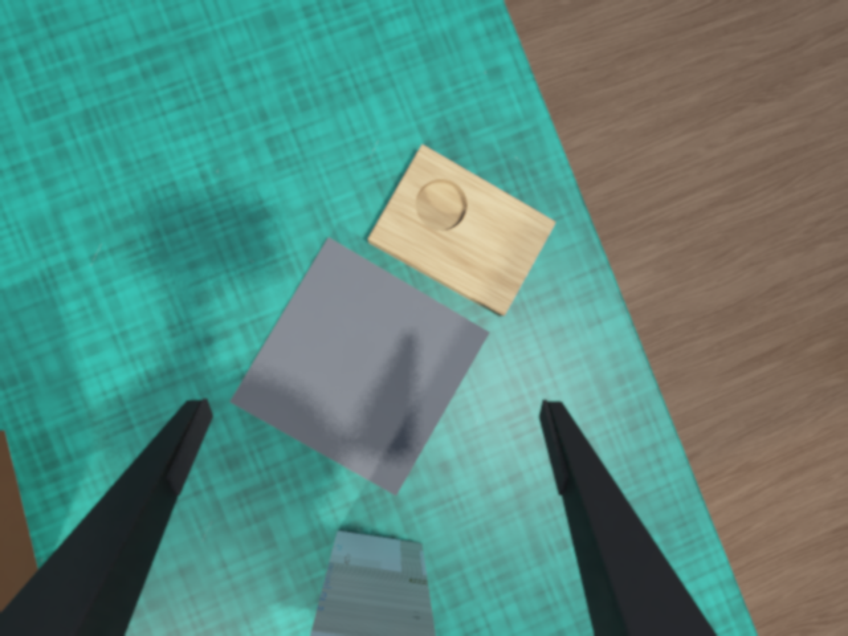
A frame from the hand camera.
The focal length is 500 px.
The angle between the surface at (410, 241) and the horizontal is 0°.
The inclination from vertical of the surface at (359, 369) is 90°.
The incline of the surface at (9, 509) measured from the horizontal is 90°.
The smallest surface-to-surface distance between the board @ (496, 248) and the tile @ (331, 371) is 1 cm.
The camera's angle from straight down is 4°.
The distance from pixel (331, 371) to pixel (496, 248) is 10 cm.
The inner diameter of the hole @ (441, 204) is 3 cm.
